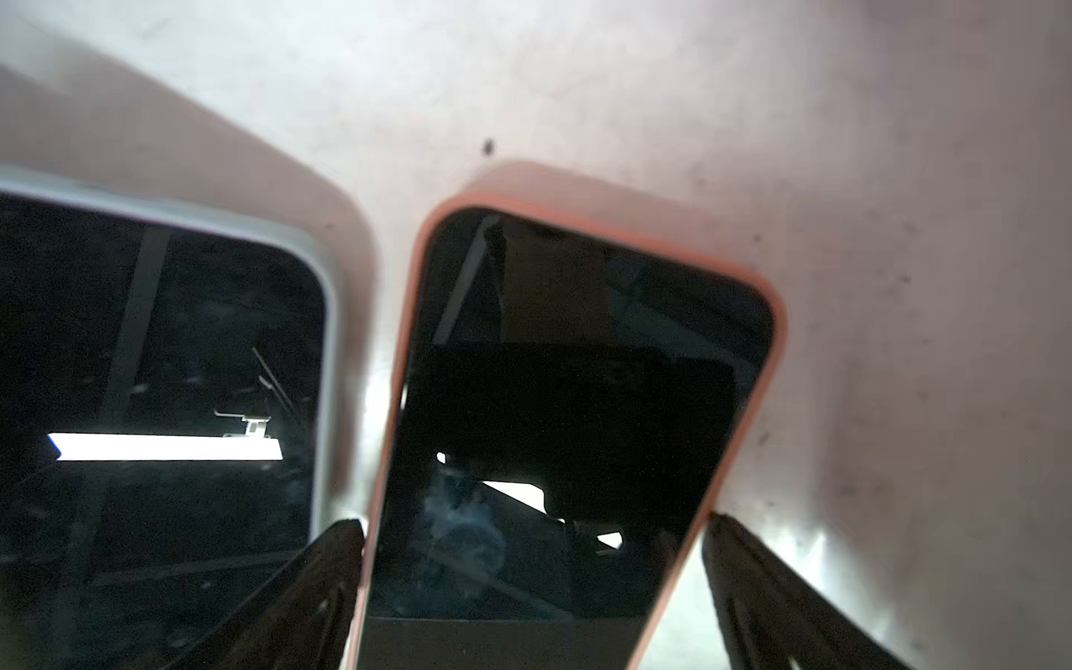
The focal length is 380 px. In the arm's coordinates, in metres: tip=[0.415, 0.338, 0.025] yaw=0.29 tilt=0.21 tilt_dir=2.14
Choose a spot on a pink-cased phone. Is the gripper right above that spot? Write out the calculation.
Pink-cased phone: at (551, 406)
Spot straight below the gripper: (531, 545)
Error right in the image ≈ 0.005 m
Error up in the image ≈ 0.035 m
Image right, in the arm's axes = (cos(yaw), sin(yaw)) = (cos(0.29), sin(0.29)) = (0.958, 0.286)
Image up, in the arm's axes = (-sin(yaw), cos(yaw)) = (-0.286, 0.958)
Move = error right * image right + error up * image up = 0.005 * (0.958, 0.286) + 0.035 * (-0.286, 0.958) = (-0.005, 0.035) m
Target = tip + move = (0.415, 0.338) + (-0.005, 0.035) = (0.410, 0.373) m
Distance to move = sqrt((-0.005)^2 + 0.035^2) = 0.035 m
Lined up (within 0.02 m)? 0.035 >= 0.02, so no
